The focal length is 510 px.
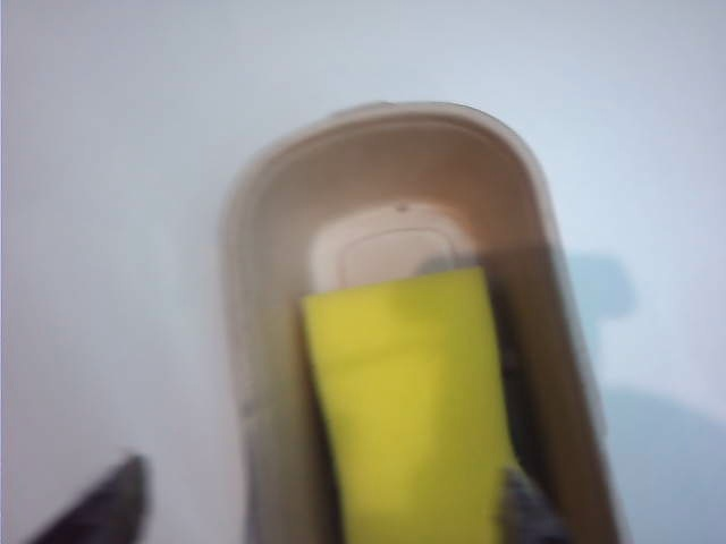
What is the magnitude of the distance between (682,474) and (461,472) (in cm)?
8.7

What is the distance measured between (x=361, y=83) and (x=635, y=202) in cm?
13.1

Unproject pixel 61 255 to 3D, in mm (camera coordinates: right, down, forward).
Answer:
(-151, -7, 255)

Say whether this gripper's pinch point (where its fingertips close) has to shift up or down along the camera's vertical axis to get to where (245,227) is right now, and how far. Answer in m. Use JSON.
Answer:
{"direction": "up", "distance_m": 0.053}

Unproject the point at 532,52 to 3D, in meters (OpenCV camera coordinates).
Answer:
(0.073, -0.097, 0.231)

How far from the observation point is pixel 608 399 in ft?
0.655

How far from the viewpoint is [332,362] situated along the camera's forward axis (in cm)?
18.5

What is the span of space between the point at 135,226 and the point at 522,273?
182mm

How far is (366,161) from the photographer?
0.200 meters

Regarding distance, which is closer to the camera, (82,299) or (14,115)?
(82,299)

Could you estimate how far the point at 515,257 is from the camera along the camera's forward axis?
0.188 m

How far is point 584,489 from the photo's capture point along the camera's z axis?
159 mm

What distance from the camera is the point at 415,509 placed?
17.1 centimetres

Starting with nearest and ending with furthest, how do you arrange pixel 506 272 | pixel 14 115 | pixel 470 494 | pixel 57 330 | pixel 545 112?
pixel 470 494 < pixel 506 272 < pixel 545 112 < pixel 57 330 < pixel 14 115

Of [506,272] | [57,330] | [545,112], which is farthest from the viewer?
[57,330]

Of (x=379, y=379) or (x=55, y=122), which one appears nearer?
(x=379, y=379)

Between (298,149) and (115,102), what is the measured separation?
13.5 cm

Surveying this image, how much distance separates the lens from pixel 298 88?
248 mm

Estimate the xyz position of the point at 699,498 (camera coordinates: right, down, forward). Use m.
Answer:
(0.120, 0.083, 0.188)

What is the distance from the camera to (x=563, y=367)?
0.165 meters

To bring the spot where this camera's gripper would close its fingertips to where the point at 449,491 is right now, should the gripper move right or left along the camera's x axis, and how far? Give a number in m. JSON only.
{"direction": "right", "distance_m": 0.035}

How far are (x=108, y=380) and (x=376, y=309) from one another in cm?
13.7

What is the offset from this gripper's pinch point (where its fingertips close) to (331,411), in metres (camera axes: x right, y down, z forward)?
(-0.004, 0.013, 0.085)

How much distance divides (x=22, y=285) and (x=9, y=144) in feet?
0.256

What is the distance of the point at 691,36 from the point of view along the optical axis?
21.9cm

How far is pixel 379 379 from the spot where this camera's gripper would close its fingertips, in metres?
0.086

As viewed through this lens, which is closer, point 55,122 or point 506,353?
point 506,353
